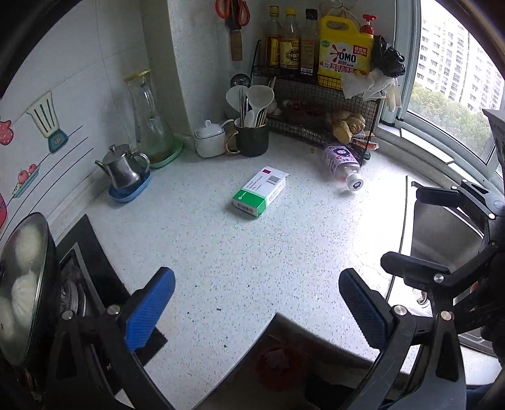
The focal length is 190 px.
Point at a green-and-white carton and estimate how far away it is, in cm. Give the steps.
Location: (260, 191)
Edges: (250, 179), (272, 201)
Size in pixels = √((272 − 250)² + (201 − 179)²) = 31 px
Physical size ≈ 6.4 cm
Distance = focal length × physical size / size in pixels = 190 × 6.4 / 31 = 39.2 cm
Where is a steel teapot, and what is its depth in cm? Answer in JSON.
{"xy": [123, 170], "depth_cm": 37.2}
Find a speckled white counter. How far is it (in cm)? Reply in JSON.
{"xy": [220, 252], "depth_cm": 31.5}
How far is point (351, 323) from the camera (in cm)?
22.4
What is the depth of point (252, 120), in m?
0.434
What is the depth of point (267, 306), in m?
0.255
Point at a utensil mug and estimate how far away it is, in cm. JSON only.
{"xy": [250, 138], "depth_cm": 44.2}
